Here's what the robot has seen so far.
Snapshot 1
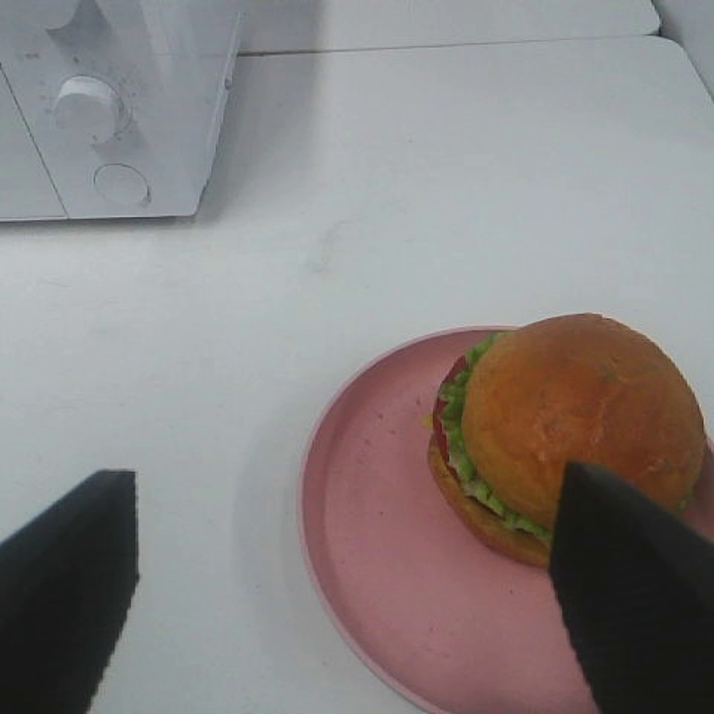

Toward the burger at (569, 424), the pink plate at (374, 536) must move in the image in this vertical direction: up.
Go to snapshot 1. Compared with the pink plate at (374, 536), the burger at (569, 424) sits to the right in the photo.
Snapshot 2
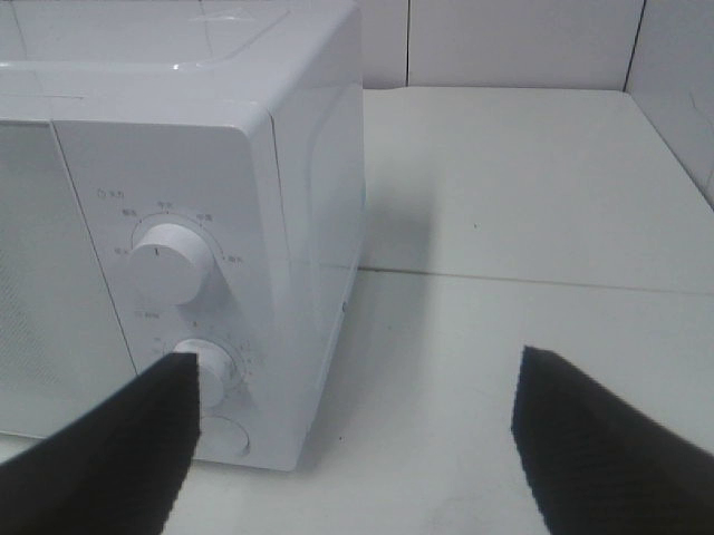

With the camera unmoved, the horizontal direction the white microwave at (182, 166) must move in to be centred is right.
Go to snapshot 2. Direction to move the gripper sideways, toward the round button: left.
